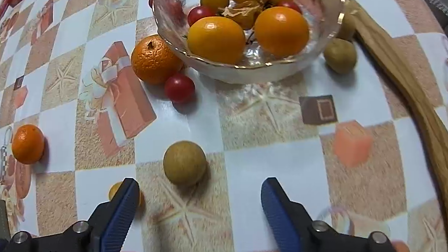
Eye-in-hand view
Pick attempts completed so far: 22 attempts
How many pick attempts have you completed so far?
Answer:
22 attempts
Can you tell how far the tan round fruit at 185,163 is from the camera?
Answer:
The camera is 123 millimeters from the tan round fruit at 185,163.
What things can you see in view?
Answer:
Glass bowl, orange fruits, brownish-green round fruits, small red fruits, patterned tablecloth, wooden stick, gripper fingers
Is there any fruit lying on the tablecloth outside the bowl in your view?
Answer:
Yes, several fruits are lying on the tablecloth outside the bowl.
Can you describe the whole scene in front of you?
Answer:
A clear bowl holding orange and red fruits sits at the top of a table covered with a checked, printed cloth. More round fruits lie loose on the cloth, and a long wooden piece runs down the right side. Two dark gripper fingers reach in from the bottom edge.
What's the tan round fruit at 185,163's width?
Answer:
I'd estimate 27 millimeters.
